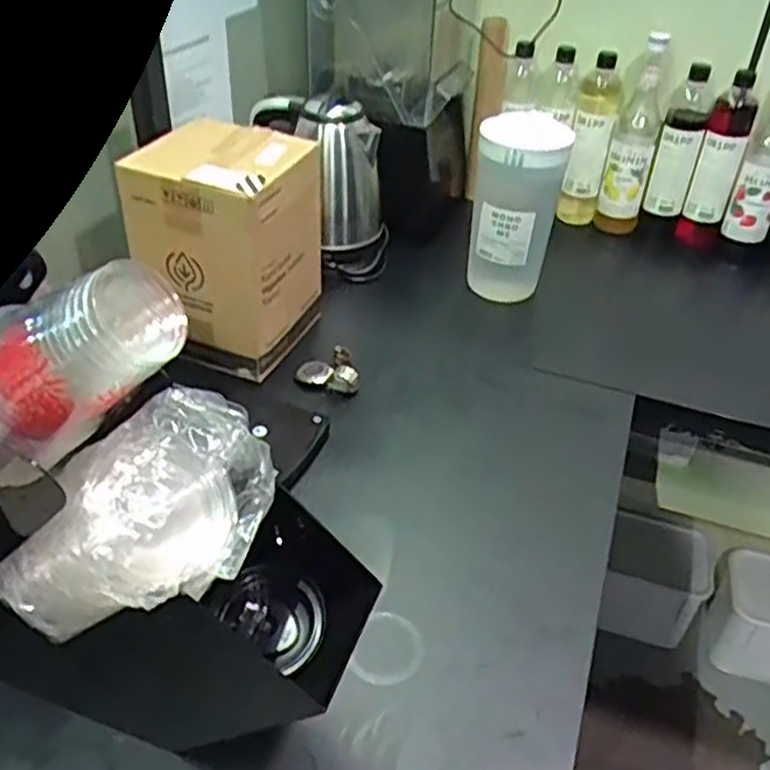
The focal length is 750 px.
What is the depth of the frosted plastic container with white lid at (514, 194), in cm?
101.8
